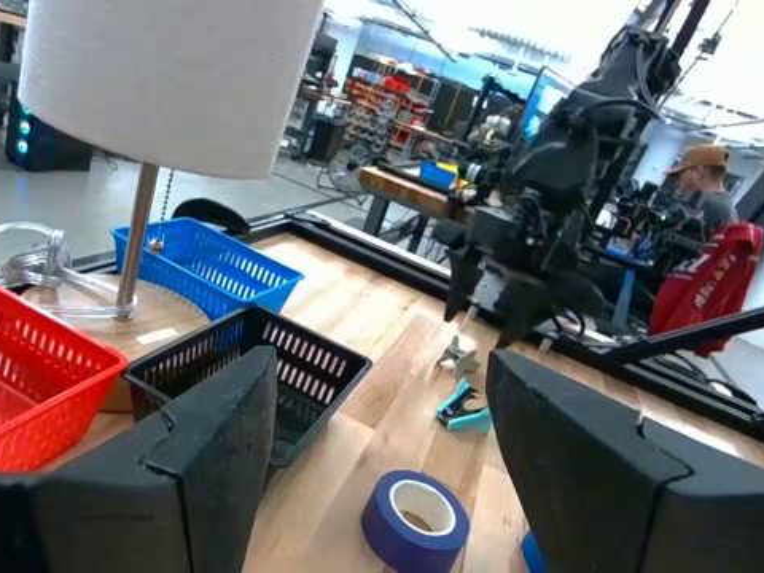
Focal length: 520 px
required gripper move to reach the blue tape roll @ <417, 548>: 1.4 inches to the right, 7.3 inches down, 5.2 inches forward
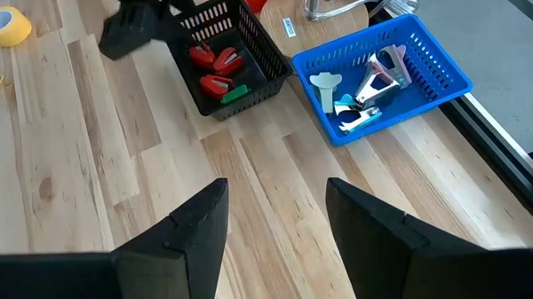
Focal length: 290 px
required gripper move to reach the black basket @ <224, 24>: 2.1 inches to the left, 2.6 inches up, 13.0 inches forward
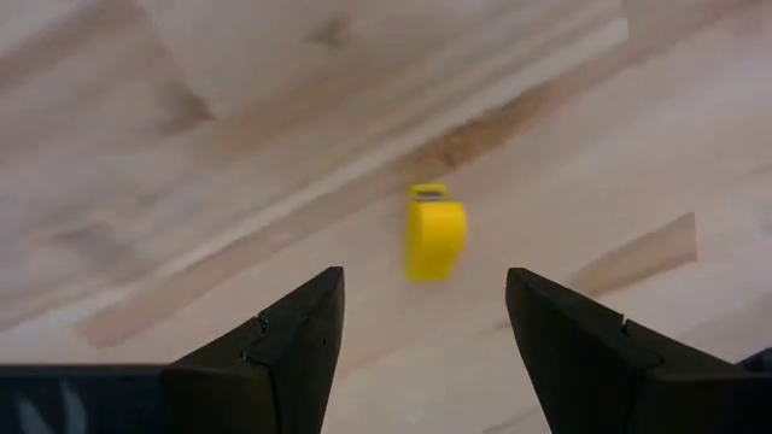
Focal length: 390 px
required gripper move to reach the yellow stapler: 0.3 inches to the right, 0.3 inches up, 1.6 inches forward
